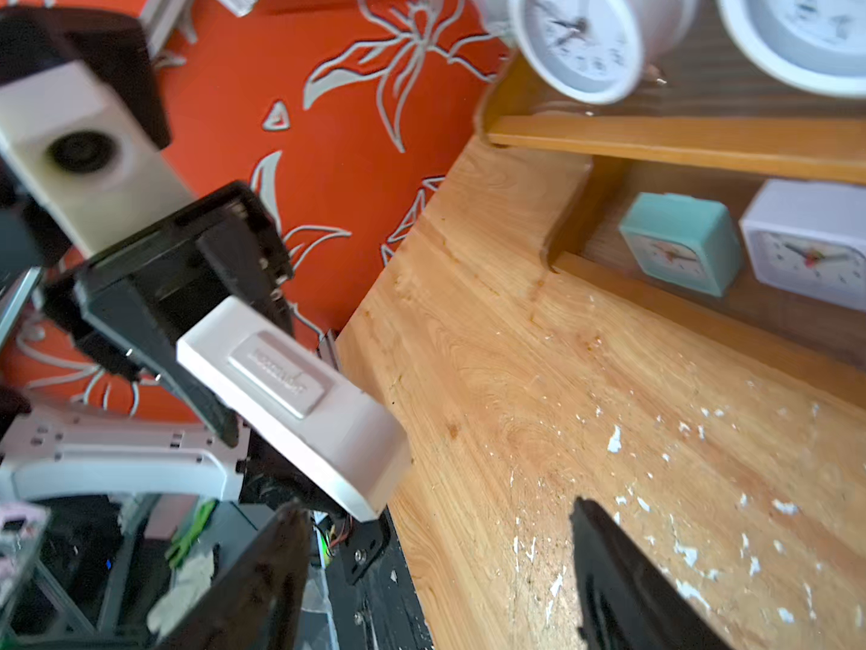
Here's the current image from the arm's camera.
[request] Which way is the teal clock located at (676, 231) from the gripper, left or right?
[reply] Right for the teal clock located at (676, 231).
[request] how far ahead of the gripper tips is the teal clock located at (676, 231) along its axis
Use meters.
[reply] Still 0.190 meters.
